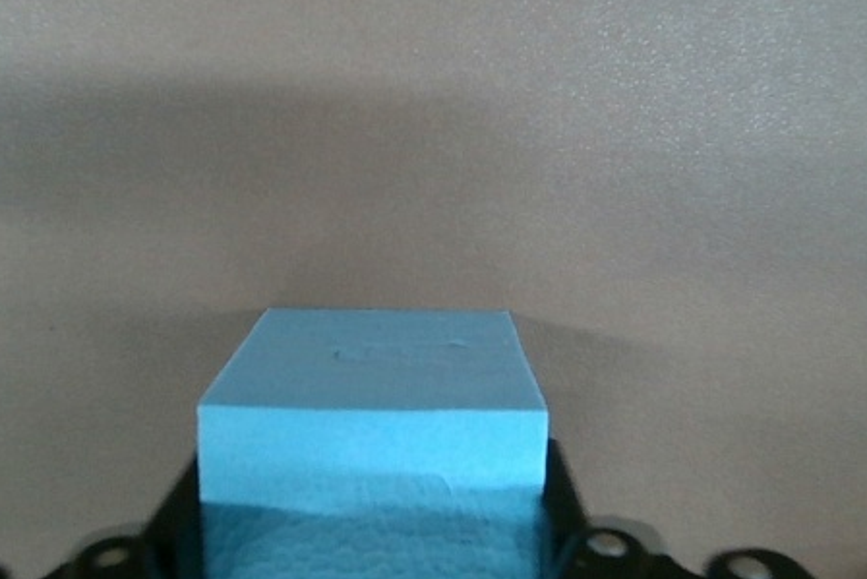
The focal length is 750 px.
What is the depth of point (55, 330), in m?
0.183
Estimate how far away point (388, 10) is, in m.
0.173
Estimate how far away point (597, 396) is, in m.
0.186
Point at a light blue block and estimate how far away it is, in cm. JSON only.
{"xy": [374, 440], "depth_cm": 12.6}
